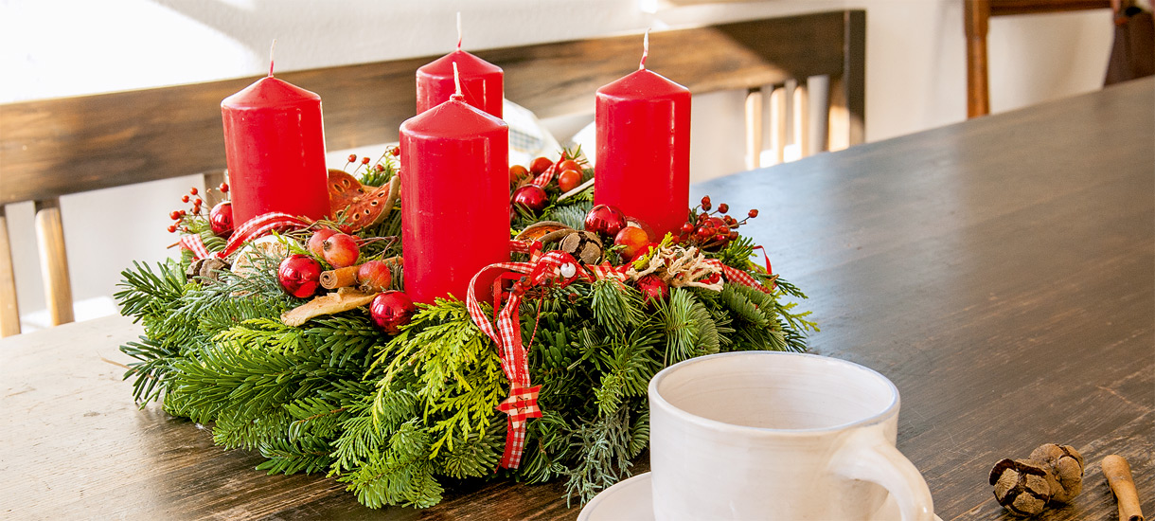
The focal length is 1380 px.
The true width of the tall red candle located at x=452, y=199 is 5.7 centimetres.
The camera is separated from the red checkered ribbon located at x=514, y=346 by 70.5 centimetres.
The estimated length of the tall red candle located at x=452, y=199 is 11.3 centimetres.
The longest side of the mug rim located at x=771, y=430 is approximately 10.4 centimetres.
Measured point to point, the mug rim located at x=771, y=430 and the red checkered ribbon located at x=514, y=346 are 18.9 centimetres apart.
